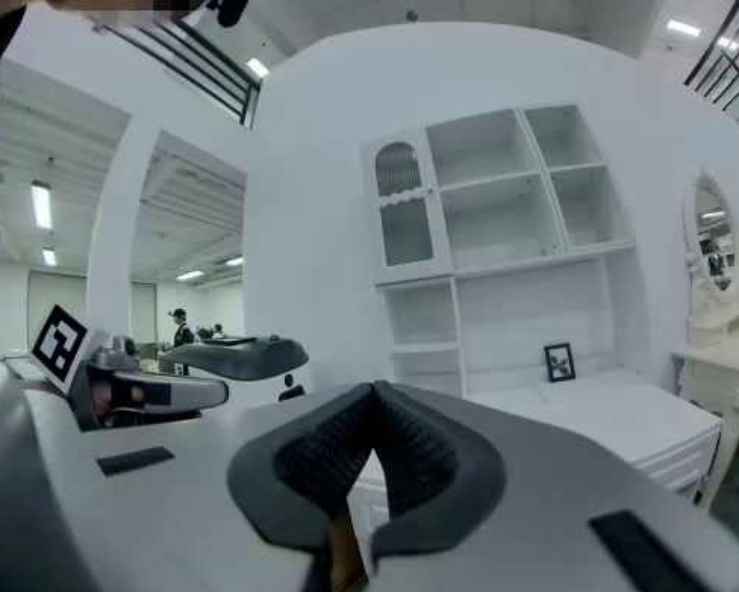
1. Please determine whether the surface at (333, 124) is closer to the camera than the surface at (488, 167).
no
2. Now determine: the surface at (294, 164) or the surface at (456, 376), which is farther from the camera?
surface at (294, 164)
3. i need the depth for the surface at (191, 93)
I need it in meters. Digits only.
1.09
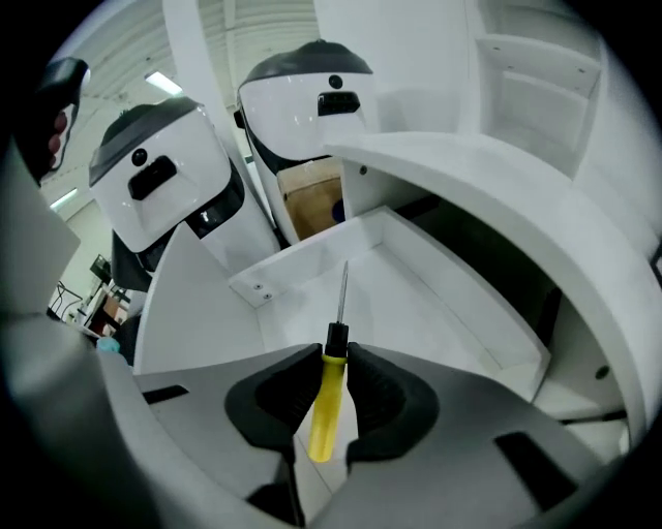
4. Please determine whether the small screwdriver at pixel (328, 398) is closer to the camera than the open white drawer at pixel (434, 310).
yes
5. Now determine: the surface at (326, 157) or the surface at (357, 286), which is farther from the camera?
surface at (326, 157)
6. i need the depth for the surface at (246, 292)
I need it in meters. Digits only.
0.25
